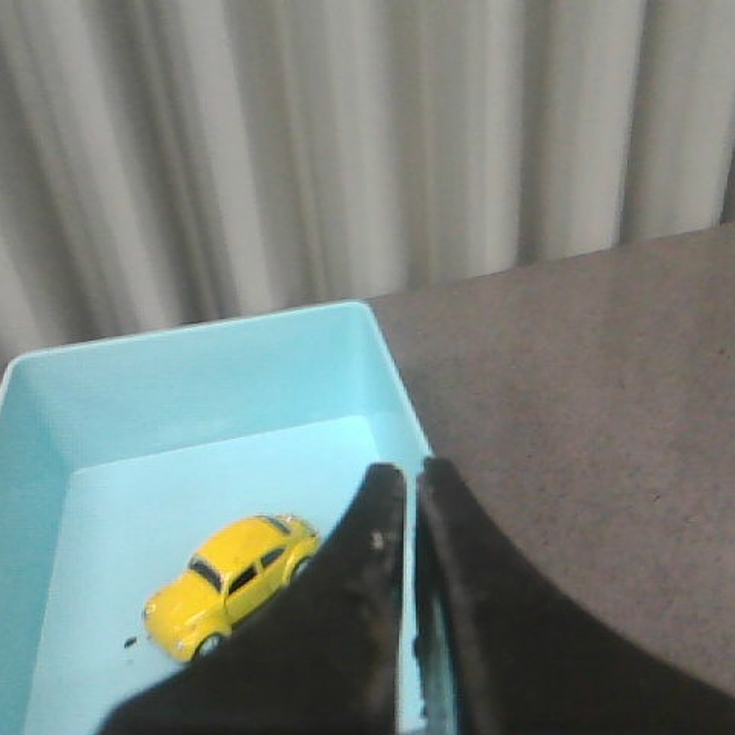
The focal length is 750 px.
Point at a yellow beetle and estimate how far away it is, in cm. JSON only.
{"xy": [255, 556], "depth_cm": 42.3}
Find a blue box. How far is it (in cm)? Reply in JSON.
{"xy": [129, 445], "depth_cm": 54.0}
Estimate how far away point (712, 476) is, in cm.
52.7
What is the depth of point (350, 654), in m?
0.062
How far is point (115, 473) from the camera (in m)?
0.533
